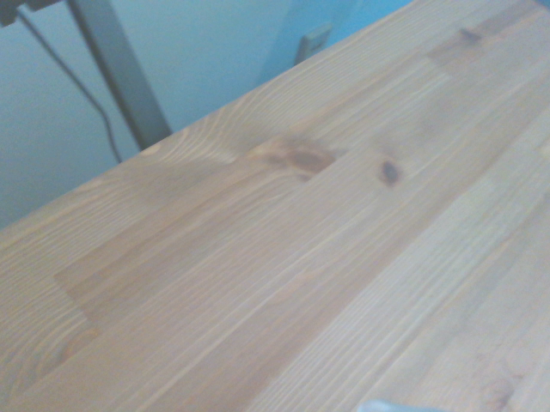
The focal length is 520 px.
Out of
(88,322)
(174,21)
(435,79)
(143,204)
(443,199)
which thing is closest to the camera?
(88,322)

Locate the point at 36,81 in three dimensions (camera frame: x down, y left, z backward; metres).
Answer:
(-0.162, 0.292, -0.651)

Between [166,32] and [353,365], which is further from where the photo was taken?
[166,32]

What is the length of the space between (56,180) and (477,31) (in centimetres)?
63.0

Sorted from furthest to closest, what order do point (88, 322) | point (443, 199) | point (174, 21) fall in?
point (174, 21) → point (443, 199) → point (88, 322)

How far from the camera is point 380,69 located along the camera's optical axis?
1.433ft

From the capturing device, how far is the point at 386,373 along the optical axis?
0.985 ft

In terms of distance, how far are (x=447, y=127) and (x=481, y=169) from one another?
44mm

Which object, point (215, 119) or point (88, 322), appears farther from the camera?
point (215, 119)

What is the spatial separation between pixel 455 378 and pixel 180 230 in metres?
0.186

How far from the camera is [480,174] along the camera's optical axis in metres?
0.399

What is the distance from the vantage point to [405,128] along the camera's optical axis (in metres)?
0.408

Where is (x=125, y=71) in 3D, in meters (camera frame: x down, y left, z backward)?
(-0.108, 0.113, -0.401)

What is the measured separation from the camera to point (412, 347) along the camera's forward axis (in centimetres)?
31.2

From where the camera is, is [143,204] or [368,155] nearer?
[143,204]

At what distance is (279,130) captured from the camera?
0.379 m

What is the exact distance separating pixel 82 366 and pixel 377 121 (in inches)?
10.65

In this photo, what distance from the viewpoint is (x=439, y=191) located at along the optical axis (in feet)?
1.250

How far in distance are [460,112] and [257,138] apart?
17.8cm

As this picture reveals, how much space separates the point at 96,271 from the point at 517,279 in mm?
272

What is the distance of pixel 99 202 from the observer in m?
0.320

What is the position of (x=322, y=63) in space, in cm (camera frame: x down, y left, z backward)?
(-12.2, -4.1, -42.6)

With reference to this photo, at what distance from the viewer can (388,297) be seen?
327mm
